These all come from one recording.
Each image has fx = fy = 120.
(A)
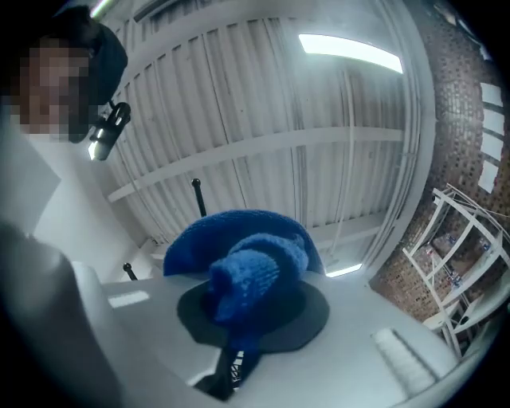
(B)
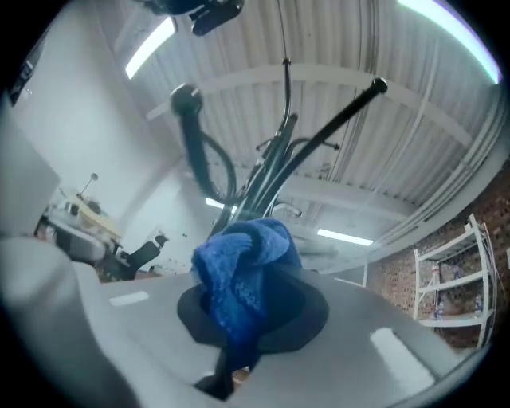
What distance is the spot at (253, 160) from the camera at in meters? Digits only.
2.27

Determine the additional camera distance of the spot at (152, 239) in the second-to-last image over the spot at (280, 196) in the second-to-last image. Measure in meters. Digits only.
0.71

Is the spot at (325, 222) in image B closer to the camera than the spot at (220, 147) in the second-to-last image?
no

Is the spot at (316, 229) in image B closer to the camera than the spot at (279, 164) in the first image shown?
no

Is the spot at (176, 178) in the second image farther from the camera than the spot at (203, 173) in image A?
yes

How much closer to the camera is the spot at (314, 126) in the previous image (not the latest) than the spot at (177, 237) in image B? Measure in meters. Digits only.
2.20

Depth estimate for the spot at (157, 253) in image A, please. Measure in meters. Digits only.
2.31

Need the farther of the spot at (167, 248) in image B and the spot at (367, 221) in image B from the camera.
spot at (167, 248) in image B

